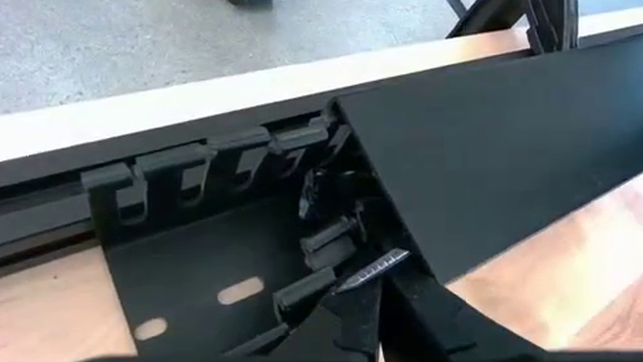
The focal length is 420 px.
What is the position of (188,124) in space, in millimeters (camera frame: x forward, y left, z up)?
(136, 42, 18)

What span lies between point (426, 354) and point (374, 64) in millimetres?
136

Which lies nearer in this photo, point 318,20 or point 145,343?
point 145,343

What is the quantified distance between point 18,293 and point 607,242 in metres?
0.212

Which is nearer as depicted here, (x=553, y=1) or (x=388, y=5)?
(x=553, y=1)

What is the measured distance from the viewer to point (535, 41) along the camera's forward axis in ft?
0.701

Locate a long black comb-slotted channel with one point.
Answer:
(205, 242)

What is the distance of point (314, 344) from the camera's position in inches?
2.35

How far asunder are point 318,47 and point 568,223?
109.1 centimetres

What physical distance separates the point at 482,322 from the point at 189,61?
106.2cm

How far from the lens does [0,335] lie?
9.9 cm

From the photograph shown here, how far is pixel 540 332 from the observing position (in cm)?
14.6

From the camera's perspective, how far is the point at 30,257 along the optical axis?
10.9 cm

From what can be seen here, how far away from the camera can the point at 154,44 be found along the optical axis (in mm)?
1018

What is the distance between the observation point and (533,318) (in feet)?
0.484

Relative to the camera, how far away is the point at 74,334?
104 mm

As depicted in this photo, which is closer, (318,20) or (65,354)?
(65,354)

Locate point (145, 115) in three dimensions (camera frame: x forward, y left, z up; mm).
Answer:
(133, 54, 20)
